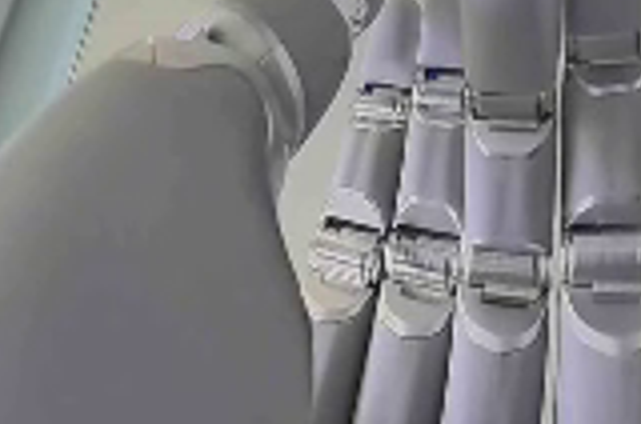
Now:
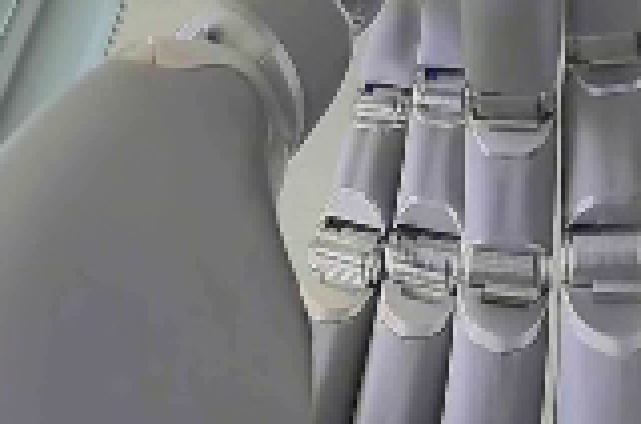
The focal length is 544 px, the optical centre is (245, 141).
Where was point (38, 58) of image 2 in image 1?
[21, 28]
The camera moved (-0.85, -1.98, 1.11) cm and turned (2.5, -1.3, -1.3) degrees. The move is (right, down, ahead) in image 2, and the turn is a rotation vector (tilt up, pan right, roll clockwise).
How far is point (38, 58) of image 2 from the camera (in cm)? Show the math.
Same point in image 1: (21, 28)
Lens distortion: too large to triangulate
Depth ≈ 182.0 cm
